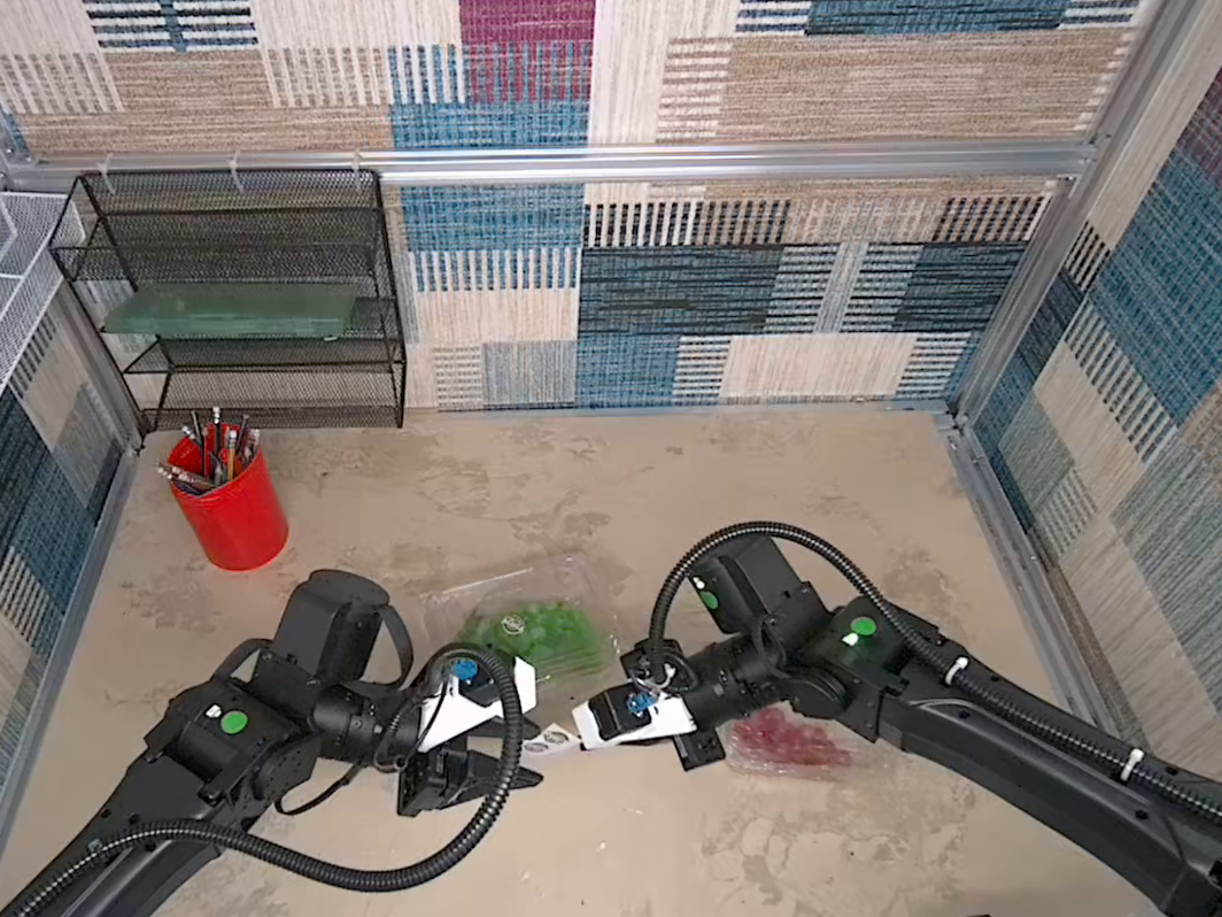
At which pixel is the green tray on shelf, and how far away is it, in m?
(171, 310), 1.000 m
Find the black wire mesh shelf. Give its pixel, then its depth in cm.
(210, 291), 109.2 cm
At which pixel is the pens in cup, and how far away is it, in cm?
(214, 455), 101.3 cm
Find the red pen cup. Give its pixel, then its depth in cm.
(223, 485), 97.2 cm
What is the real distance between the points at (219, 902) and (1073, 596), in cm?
101.7
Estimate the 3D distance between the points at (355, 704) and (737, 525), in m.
0.291
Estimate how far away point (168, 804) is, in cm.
48.7
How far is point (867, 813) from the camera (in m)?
0.881
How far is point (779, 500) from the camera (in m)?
1.140
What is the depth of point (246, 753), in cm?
51.0
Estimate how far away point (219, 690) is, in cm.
54.7
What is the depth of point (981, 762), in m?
0.505
